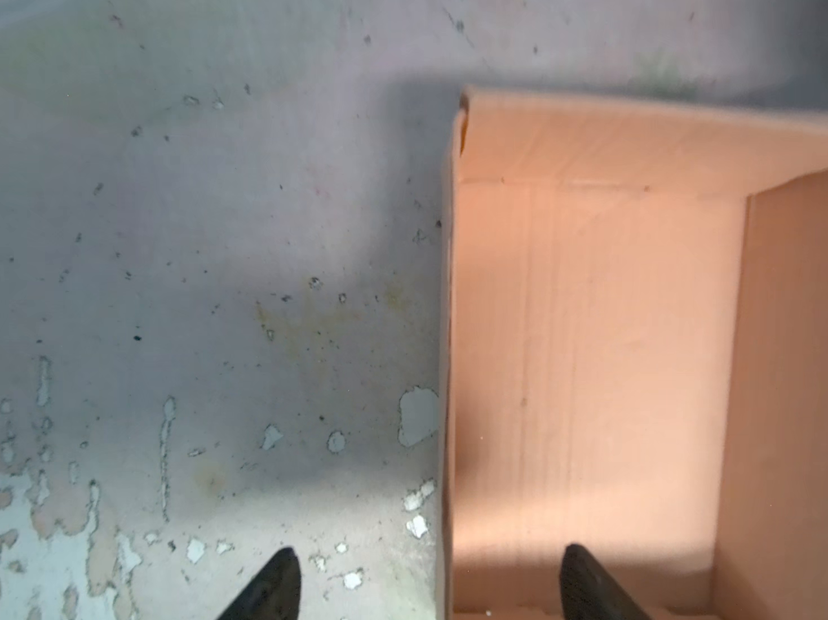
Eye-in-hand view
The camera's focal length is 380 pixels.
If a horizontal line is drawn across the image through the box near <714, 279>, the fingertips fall below it.
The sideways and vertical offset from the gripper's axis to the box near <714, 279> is 10.1 cm right and 4.8 cm up.
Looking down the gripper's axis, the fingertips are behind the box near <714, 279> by 6.4 cm.
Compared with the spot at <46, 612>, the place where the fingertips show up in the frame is higher.
